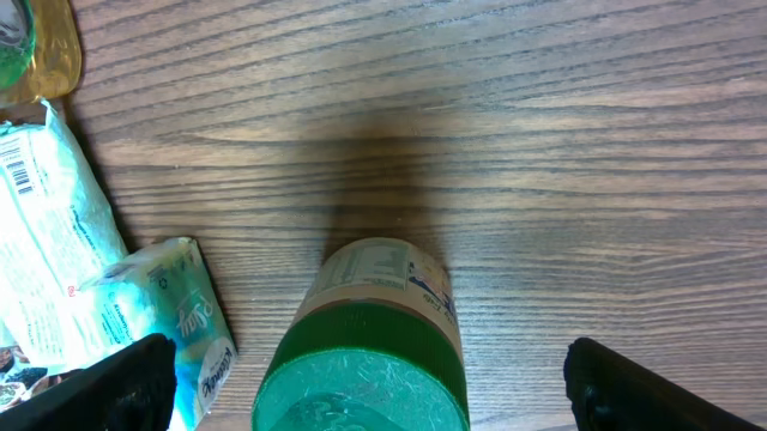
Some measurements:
[request] remaining fingertip advance to the bottle at (x=41, y=55)? Don't use digits.
[reply] ninety-two millimetres
[request] State whether the bottle at (x=41, y=55) appears left or right of the gripper.
[reply] left
[request] Give me the in-plane correction for aiming the gripper at the green-lidded jar at (x=366, y=375). Don't use digits.
[reply] left three millimetres, then down eight millimetres
[request] What's the distance from my viewpoint to the green-lidded jar at (x=366, y=375)? Don't use digits.
[reply] one hundred millimetres
